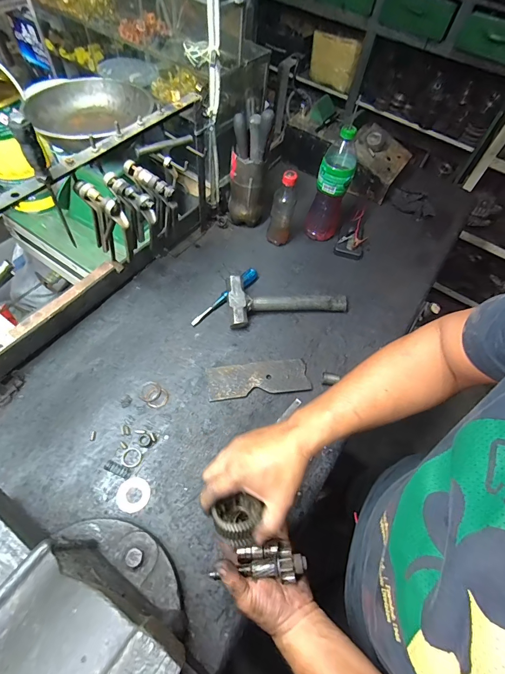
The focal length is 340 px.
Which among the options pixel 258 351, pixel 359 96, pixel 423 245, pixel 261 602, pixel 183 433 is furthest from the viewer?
pixel 359 96

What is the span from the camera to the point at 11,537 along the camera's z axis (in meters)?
0.398

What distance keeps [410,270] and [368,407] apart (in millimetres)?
591

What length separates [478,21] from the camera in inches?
47.33

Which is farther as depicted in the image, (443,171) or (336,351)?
(443,171)

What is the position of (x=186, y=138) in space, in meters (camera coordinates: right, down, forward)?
(-0.110, -0.332, 0.568)

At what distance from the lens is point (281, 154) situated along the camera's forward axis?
3.435 feet

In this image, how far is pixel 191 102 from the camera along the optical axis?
597 millimetres

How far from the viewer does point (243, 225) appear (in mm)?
901

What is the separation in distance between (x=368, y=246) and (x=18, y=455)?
2.920ft

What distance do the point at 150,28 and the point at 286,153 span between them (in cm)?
45.3

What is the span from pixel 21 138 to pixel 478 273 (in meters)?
1.870

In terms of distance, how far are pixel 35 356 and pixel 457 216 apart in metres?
1.148

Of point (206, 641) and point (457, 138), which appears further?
point (457, 138)

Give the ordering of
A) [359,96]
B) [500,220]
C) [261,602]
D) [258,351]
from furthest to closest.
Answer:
1. [359,96]
2. [500,220]
3. [258,351]
4. [261,602]

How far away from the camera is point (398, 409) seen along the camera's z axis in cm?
43.0

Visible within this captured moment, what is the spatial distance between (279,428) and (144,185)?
0.434 meters

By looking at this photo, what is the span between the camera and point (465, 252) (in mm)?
1596

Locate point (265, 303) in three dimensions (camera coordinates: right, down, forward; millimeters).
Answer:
(28, -73, 743)

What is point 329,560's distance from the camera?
982 mm

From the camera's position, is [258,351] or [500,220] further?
[500,220]

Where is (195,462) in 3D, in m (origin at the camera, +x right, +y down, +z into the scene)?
(-0.101, 0.222, 0.601)

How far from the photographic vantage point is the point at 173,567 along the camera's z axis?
500 mm
